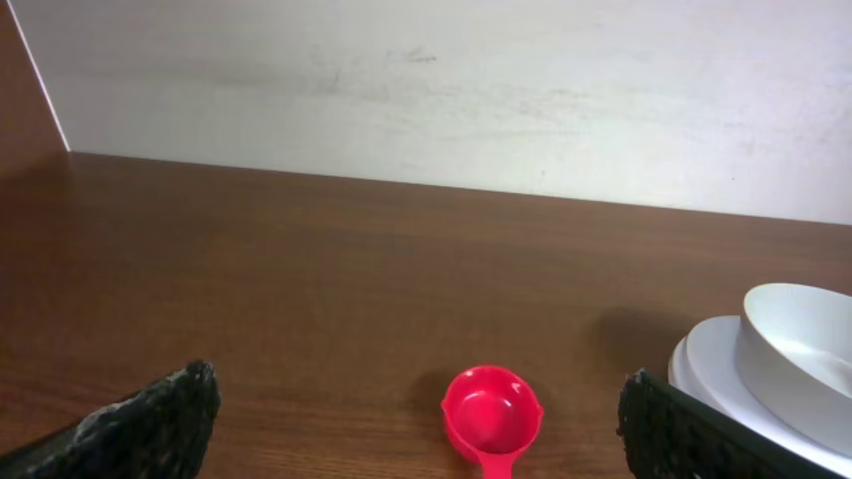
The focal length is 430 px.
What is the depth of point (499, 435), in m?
0.276
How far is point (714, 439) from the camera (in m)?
0.069
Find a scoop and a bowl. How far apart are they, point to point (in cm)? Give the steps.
Scoop: at (489, 405), depth ≈ 29.4 cm
Bowl: at (794, 339), depth ≈ 30.9 cm
Gap in the image plane ≈ 22.7 cm
Depth gap = 30.9 - 29.4 = 1.5 cm
Straight-line distance = √(gap in the image plane² + depth gap²) = √(22.7² + 1.5²) = 22.7 cm
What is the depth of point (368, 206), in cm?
55.1
